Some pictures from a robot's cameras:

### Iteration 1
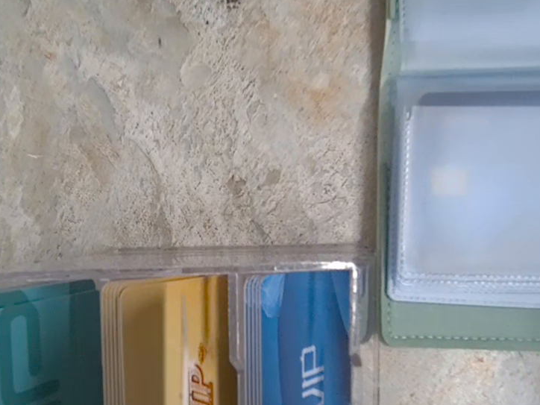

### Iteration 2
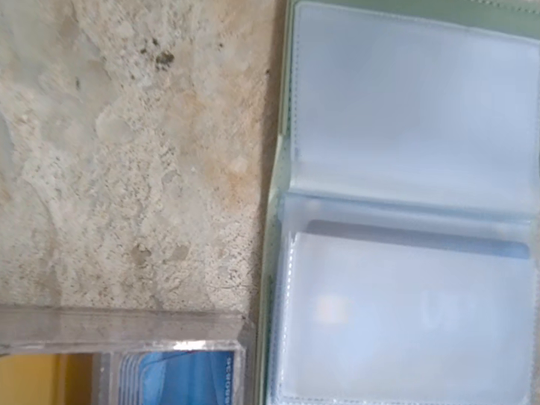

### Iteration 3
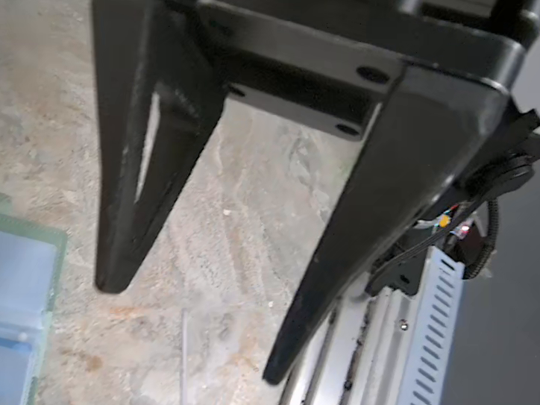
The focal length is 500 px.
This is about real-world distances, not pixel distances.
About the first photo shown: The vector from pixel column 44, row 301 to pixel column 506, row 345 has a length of 0.150 meters.
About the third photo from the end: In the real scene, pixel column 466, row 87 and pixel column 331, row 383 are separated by 0.097 meters, point to point.
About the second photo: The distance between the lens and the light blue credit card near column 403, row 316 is 0.176 meters.
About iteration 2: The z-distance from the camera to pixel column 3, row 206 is 0.143 meters.
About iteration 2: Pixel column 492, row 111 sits 0.199 meters from the camera.
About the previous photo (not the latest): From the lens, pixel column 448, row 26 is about 0.196 meters away.
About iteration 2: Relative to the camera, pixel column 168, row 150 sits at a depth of 0.164 meters.
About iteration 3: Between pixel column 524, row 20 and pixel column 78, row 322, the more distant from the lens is pixel column 78, row 322.
